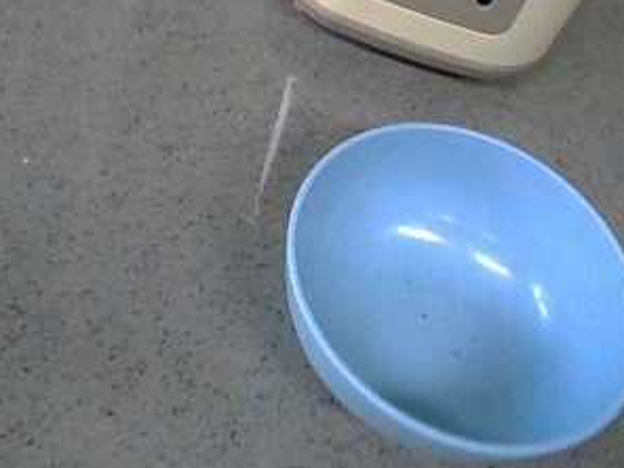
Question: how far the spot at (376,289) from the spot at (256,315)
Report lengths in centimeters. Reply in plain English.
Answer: The Euclidean distance from the spot at (376,289) to the spot at (256,315) measures 5.2 centimeters.

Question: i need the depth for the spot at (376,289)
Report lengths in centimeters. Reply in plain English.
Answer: The depth of the spot at (376,289) is 35.9 centimeters.

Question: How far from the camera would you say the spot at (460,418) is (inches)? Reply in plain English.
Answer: The depth of the spot at (460,418) is 13.2 inches.

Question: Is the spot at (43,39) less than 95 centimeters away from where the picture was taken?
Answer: yes

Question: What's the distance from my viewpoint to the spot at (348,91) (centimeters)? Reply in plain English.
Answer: Seen from the camera, the spot at (348,91) lies at a depth of 43.1 centimeters.

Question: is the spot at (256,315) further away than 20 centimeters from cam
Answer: yes

